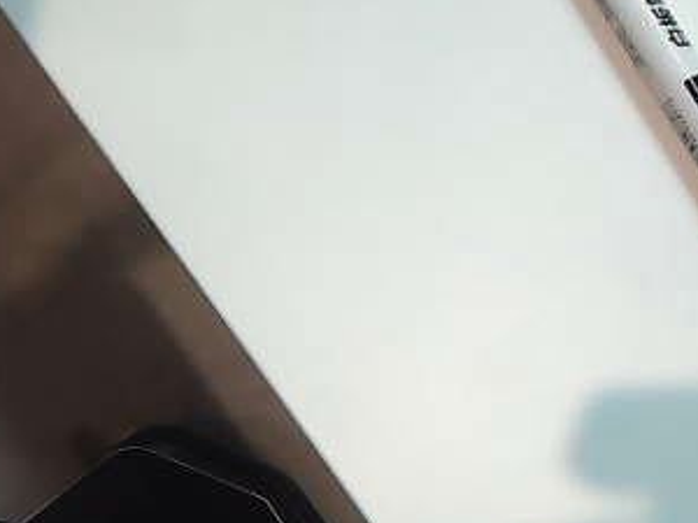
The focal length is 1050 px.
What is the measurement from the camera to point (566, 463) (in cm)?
30.7

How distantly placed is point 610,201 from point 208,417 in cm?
91.7

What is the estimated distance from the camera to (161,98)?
0.357m

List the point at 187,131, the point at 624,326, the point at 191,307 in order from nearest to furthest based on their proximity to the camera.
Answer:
1. the point at 624,326
2. the point at 187,131
3. the point at 191,307

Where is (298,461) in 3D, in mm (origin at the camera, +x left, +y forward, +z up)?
(55, 1152, -219)

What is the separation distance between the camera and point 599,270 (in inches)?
12.38

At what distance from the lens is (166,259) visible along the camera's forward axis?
48.26 inches

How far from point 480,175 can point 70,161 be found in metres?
1.035

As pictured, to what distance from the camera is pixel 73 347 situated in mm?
1240

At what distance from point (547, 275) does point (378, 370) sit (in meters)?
0.058

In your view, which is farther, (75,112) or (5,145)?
(5,145)

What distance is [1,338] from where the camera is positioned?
1265 mm

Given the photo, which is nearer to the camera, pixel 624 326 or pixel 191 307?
pixel 624 326

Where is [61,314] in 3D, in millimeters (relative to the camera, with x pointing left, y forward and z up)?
(345, 1251, -64)

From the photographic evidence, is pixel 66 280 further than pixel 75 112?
Yes

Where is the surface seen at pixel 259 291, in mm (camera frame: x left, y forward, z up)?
(29, 338, -10)

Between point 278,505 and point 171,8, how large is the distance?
729 mm

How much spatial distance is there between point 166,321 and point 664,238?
95.7cm

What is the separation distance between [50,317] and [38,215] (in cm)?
13.0

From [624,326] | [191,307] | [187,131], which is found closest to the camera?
[624,326]

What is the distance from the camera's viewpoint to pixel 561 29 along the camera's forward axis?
33.0cm

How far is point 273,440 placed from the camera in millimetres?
1157

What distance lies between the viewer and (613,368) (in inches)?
12.14
